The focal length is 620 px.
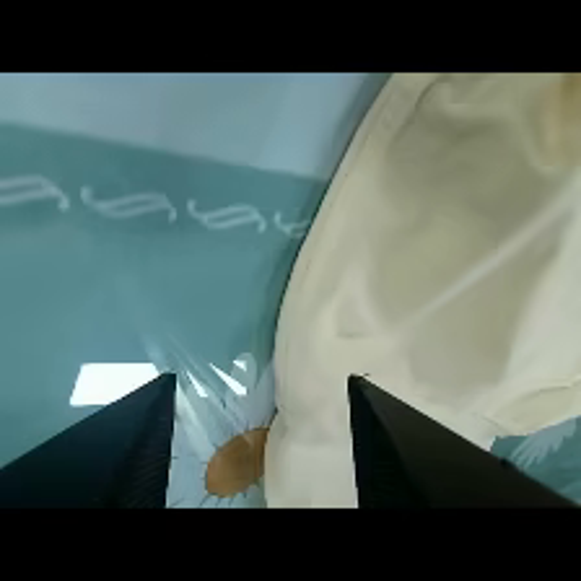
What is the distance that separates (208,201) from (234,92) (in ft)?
0.115

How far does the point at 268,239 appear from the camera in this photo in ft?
0.738

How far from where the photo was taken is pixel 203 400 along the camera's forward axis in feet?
0.795

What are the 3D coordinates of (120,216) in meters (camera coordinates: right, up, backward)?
(-0.045, 0.025, -0.188)

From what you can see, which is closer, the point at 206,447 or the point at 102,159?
the point at 102,159

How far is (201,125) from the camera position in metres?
0.190

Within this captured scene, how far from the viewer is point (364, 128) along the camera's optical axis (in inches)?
8.81

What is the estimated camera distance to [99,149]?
0.578 ft

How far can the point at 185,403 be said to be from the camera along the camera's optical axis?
0.237 meters

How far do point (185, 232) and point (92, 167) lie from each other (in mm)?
38

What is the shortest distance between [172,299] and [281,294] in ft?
0.157

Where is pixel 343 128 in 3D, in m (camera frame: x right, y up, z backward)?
(0.026, 0.061, -0.222)

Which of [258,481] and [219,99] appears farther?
[258,481]

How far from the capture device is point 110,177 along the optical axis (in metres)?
0.181

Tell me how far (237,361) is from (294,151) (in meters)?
0.083

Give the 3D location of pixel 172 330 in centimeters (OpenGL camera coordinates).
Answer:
(-3.4, -1.1, -21.9)

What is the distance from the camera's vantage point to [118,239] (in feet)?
0.628

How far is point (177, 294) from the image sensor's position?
0.699 ft

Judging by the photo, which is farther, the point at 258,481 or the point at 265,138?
the point at 258,481

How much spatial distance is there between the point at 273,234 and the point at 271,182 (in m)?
0.020

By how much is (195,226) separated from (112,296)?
35mm
